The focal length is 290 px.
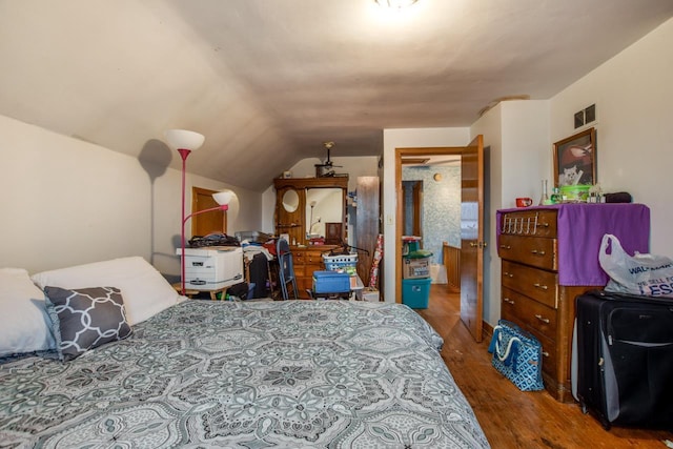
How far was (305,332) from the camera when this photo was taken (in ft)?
4.56

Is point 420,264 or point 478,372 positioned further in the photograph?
point 420,264

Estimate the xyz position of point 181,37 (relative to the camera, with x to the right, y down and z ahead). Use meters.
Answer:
(-0.89, -1.08, 1.67)

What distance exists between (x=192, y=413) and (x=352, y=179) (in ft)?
14.5

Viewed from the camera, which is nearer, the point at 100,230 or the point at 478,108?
the point at 100,230

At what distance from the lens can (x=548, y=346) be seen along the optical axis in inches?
79.0

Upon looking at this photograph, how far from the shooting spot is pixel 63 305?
120cm

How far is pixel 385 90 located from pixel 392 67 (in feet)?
1.24

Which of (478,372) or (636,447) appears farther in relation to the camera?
(478,372)

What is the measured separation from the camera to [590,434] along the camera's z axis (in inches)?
63.5

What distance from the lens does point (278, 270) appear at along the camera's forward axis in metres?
3.81

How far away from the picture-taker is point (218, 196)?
2.35m

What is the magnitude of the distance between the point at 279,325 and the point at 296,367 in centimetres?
47

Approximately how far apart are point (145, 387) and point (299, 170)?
4364mm

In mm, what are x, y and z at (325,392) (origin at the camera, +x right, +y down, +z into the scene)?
(-33, 508, 876)

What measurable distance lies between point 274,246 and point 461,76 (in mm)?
2743

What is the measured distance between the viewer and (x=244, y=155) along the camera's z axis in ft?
11.3

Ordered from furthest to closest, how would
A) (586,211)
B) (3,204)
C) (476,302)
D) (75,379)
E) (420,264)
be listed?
(420,264), (476,302), (586,211), (3,204), (75,379)

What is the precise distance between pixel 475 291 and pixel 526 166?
50.8 inches

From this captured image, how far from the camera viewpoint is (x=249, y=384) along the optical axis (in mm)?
925

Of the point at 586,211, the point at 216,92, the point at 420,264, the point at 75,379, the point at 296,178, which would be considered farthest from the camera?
the point at 296,178

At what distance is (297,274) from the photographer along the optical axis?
14.3ft

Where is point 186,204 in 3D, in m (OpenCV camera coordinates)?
(-1.50, -0.20, 2.92)
